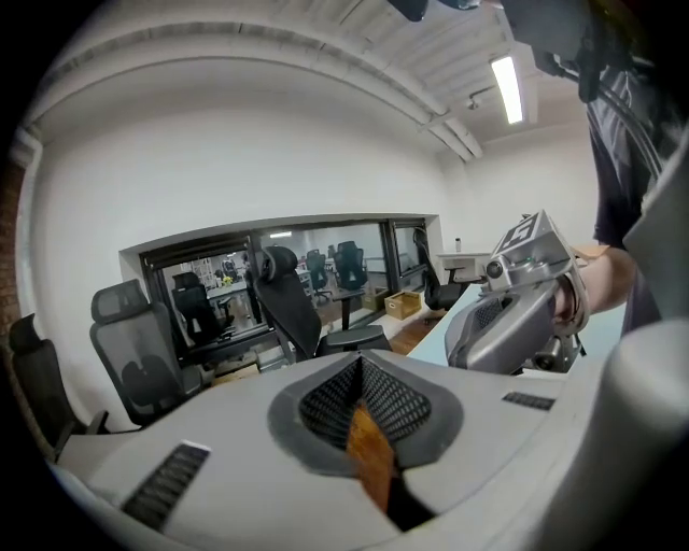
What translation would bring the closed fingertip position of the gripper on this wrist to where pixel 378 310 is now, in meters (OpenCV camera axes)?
(0.286, 0.523, 2.088)

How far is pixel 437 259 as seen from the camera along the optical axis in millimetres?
2616

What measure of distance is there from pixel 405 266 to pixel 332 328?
148.0 centimetres

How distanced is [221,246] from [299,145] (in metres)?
1.050

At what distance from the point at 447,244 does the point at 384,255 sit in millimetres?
1338

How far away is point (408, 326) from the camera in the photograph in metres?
1.874

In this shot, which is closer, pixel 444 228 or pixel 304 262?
pixel 304 262

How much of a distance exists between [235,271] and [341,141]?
5.183ft

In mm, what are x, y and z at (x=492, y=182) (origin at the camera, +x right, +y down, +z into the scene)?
(2290, -1472, 2068)

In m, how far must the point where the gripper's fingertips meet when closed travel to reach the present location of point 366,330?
0.621

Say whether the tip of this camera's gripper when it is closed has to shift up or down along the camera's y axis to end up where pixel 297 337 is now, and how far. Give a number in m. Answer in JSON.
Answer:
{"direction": "down", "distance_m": 0.297}

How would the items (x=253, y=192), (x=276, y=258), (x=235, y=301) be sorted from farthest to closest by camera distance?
(x=235, y=301), (x=253, y=192), (x=276, y=258)

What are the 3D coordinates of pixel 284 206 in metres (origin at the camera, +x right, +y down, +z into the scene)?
(-0.548, -0.477, 1.119)

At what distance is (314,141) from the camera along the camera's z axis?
121.2 cm

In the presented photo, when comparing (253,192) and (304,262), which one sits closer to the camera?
(253,192)

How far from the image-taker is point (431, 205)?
2407mm

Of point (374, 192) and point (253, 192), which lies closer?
point (253, 192)

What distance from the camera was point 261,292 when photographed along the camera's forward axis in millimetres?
665

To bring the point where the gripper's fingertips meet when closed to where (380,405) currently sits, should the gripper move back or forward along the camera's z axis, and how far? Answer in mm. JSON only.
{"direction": "back", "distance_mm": 31}

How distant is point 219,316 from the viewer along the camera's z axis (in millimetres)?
1087

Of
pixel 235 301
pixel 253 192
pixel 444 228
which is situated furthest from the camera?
pixel 444 228

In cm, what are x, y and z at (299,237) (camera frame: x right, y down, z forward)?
(-55.0, -30.6, 148.8)

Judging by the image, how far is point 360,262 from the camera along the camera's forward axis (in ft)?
6.549

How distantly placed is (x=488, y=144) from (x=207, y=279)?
4.254m

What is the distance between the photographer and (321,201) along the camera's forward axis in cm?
130.1

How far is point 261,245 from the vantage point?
1265 mm

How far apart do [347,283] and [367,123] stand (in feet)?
6.494
